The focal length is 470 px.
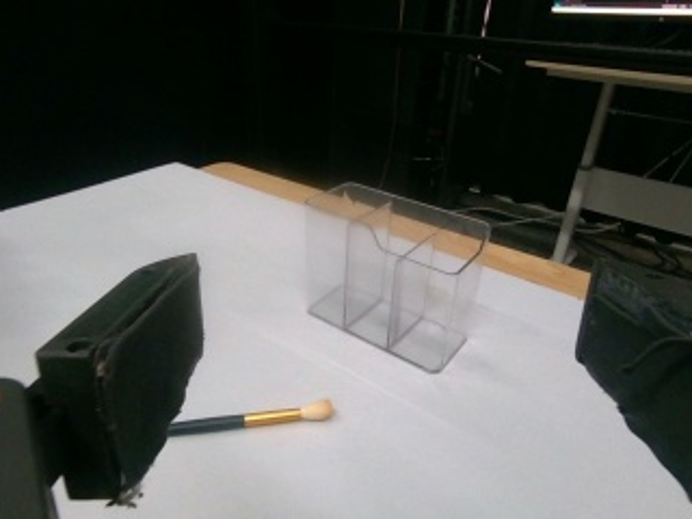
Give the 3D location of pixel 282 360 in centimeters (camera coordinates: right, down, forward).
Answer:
(-4.7, 7.5, 35.0)

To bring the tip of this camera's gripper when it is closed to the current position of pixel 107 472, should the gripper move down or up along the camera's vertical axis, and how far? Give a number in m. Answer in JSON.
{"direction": "down", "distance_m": 0.024}

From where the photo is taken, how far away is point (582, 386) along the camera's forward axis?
0.34m

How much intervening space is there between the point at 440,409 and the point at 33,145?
1.19 meters

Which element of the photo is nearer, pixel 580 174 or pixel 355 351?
pixel 355 351

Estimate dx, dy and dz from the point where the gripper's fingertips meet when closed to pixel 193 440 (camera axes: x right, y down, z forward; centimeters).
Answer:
(-10.1, 10.3, 17.2)

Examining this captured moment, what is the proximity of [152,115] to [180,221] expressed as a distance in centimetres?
95.1

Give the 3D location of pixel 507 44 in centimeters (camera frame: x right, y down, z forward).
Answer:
(35.4, -47.4, 103.1)

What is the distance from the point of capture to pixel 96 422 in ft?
0.21

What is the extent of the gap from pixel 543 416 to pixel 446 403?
6.4cm

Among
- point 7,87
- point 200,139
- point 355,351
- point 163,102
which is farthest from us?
point 200,139

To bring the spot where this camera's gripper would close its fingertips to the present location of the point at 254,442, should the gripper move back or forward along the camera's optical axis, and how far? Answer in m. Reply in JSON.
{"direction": "forward", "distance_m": 0.173}

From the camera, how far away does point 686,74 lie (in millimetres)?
879

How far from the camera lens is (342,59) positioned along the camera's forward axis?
4.825 feet

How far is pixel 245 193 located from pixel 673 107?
66.28 inches

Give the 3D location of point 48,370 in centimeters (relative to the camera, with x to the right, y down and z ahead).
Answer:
(-4.0, 1.5, 6.3)

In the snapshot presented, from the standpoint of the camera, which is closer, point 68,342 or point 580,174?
point 68,342

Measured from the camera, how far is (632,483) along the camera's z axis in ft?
0.89

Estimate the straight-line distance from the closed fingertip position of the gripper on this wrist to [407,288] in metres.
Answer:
0.22

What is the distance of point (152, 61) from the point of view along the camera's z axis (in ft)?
4.22

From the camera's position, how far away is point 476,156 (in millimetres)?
2302

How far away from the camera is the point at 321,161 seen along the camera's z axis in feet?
5.40

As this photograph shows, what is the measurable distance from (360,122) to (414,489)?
1.47 m

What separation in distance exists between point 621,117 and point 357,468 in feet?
6.25

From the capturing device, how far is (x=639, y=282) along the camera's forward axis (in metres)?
0.07

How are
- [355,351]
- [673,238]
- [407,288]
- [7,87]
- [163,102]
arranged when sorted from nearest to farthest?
[407,288]
[355,351]
[7,87]
[163,102]
[673,238]

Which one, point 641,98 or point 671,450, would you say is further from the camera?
point 641,98
